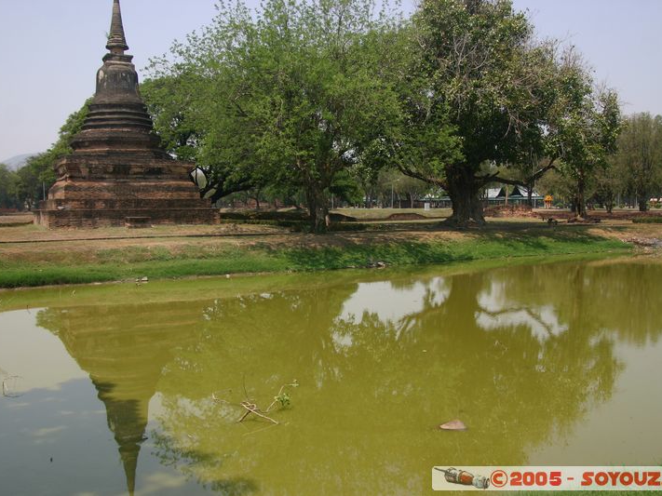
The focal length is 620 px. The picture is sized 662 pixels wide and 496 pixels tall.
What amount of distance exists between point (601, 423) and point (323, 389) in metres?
3.89

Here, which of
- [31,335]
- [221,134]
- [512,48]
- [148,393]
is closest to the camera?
[148,393]

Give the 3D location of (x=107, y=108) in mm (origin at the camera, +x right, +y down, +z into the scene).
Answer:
(-11091, -6936, 30815)

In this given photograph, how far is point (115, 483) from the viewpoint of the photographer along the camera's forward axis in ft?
21.3

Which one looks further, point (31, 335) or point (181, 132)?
point (181, 132)

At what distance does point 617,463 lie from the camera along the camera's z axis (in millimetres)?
6640

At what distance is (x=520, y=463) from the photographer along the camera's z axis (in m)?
6.79

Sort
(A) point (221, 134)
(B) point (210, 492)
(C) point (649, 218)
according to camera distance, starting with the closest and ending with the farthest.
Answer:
(B) point (210, 492), (A) point (221, 134), (C) point (649, 218)

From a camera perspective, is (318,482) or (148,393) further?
(148,393)

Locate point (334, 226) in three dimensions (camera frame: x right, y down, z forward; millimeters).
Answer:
(196, -1106, 31785)

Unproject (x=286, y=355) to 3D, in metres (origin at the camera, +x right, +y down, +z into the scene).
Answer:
(-0.82, 1.99, 11.34)

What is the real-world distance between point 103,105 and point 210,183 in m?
9.02

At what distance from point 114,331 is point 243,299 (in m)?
4.53

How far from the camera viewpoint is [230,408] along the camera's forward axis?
27.9 feet

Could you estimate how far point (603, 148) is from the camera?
30.8 metres

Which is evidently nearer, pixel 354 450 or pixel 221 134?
pixel 354 450

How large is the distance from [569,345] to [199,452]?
7.68m

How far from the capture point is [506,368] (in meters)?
10.3

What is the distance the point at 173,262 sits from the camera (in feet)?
70.0

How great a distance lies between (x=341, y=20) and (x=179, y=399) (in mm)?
20802

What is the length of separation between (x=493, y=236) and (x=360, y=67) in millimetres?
10566

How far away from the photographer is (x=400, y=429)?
25.5ft

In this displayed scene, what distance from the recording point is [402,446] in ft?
23.9
